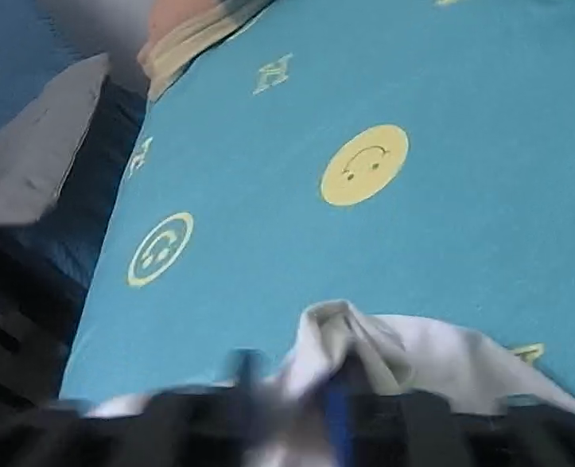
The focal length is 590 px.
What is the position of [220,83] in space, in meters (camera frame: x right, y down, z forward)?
(-0.072, -0.162, 0.623)

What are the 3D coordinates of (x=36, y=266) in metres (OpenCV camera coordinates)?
(-0.422, 0.056, 0.933)

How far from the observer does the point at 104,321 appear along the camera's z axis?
0.492 m

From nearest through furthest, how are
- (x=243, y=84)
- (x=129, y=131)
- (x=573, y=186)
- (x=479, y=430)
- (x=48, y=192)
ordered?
(x=479, y=430), (x=573, y=186), (x=243, y=84), (x=48, y=192), (x=129, y=131)

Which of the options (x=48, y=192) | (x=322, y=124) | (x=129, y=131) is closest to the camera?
(x=322, y=124)

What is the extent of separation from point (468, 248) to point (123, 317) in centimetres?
29.5

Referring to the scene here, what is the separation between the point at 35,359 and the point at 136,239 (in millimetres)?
1106

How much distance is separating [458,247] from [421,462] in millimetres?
239

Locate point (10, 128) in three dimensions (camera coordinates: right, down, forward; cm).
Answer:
(-55.8, -21.2, 109.0)

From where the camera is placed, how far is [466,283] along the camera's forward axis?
28.3cm

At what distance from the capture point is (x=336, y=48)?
517 millimetres

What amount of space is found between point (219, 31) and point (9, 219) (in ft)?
1.489

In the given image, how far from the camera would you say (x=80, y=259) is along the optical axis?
0.956 m

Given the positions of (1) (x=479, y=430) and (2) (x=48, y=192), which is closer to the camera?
(1) (x=479, y=430)

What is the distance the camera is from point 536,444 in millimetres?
75

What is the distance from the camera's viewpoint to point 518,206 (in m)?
0.292

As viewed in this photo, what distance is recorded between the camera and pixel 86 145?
3.267ft

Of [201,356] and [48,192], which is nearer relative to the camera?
[201,356]

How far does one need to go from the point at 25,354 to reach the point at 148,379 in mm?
1296

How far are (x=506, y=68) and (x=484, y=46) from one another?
0.038m

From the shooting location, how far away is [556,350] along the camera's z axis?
0.225 m

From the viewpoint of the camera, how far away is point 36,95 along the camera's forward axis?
1115 millimetres

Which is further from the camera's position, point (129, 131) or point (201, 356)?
point (129, 131)
